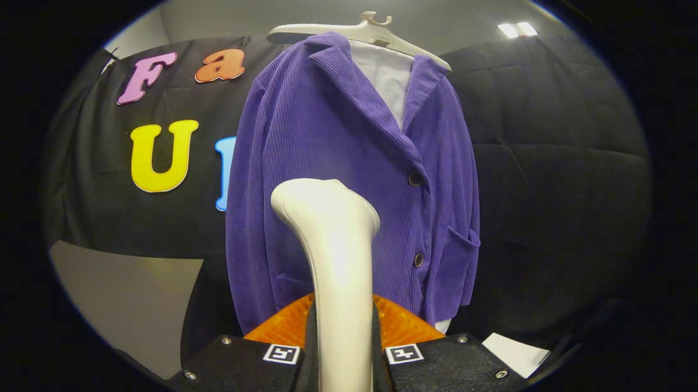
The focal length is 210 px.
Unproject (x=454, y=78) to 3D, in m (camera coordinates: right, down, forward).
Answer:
(0.495, -0.636, 0.746)

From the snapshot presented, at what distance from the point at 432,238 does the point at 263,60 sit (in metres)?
1.035

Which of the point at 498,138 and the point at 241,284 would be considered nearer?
the point at 241,284

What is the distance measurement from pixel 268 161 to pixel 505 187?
72.8 cm

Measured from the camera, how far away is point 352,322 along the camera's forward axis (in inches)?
3.80

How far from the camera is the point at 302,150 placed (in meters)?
0.223

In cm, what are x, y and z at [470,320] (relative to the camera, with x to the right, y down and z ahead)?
(52.0, 59.0, 62.5)

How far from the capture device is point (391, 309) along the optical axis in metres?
0.110

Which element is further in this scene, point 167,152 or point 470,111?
point 470,111

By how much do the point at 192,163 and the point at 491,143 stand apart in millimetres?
1094

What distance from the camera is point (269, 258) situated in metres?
0.208

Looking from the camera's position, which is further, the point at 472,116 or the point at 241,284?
the point at 472,116

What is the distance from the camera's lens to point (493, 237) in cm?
61.6

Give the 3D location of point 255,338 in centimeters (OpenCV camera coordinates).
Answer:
(-4.5, 7.9, 7.1)

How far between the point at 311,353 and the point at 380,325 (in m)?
0.043

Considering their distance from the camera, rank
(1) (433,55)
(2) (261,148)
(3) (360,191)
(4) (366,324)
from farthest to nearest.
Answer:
(1) (433,55)
(3) (360,191)
(2) (261,148)
(4) (366,324)

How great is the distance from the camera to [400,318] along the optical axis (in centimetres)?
9.8

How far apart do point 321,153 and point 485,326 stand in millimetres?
950

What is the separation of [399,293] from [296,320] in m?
0.195

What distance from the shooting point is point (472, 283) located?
1.144 ft

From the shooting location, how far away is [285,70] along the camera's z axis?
21.7cm

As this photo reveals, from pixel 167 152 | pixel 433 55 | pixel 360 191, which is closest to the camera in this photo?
pixel 360 191

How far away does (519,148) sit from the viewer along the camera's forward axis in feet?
1.717
